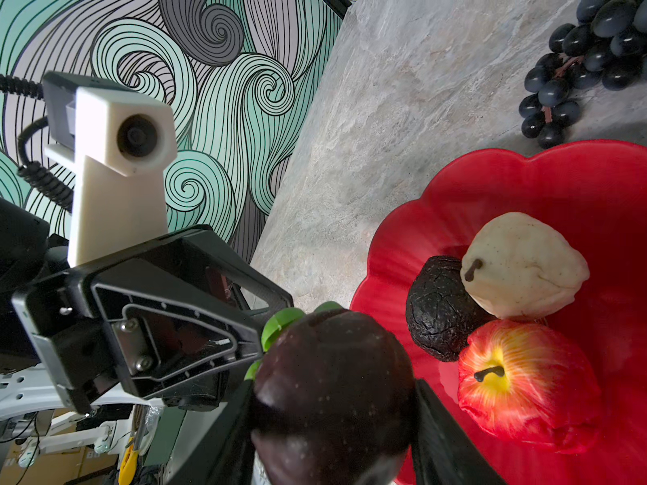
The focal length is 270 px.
Find the depth of the spot at pixel x=539, y=372. Answer in centimetres. No need to be exact. Digits only. -> 14
Depth ordering question: the spot at pixel x=18, y=412 in front of the spot at pixel x=269, y=98 relative to the camera? -> yes
Distance between the spot at pixel x=246, y=76 and the spot at pixel x=18, y=412 please
Answer in centimetres. No need to be exact. Digits only. -> 66
